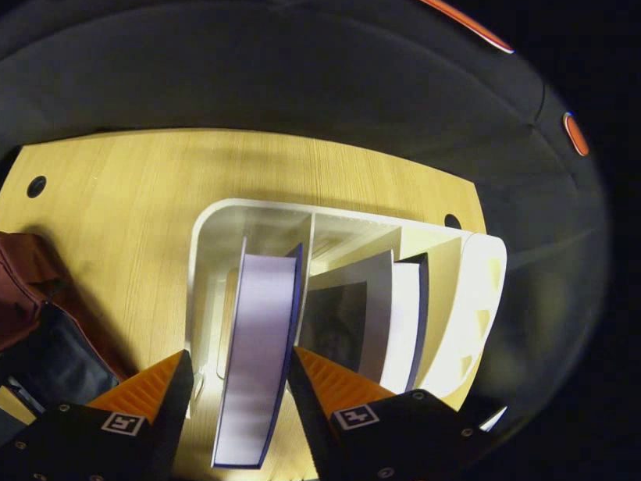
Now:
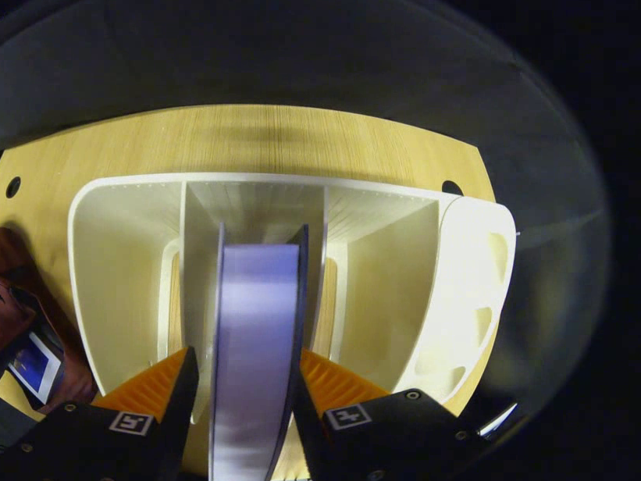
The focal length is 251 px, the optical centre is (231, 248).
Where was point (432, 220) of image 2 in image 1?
[453, 253]
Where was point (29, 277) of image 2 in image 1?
[59, 287]
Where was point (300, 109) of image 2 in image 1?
[335, 146]
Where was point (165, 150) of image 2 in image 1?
[217, 170]
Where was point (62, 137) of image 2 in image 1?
[96, 141]
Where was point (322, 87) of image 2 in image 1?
[365, 133]
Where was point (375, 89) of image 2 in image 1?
[406, 139]
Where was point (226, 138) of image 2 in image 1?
[275, 166]
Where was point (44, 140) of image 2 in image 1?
[73, 141]
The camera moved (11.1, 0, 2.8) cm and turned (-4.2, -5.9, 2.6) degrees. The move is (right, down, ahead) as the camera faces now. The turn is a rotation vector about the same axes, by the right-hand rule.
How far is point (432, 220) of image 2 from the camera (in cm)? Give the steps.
Match in image 1: (453, 253)
Lens distortion: too large to triangulate
Estimated depth ≈ 12.2 cm
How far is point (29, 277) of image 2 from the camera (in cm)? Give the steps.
Match in image 1: (59, 287)
Lens distortion: too large to triangulate
Estimated depth ≈ 31.4 cm
